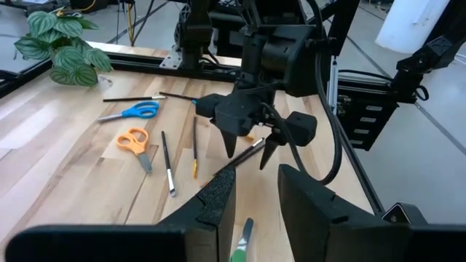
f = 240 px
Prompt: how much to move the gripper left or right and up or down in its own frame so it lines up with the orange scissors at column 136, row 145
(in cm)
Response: left: 18.5 cm and down: 10.7 cm

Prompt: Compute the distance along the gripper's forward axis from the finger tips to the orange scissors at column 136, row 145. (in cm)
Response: approx. 28.4 cm

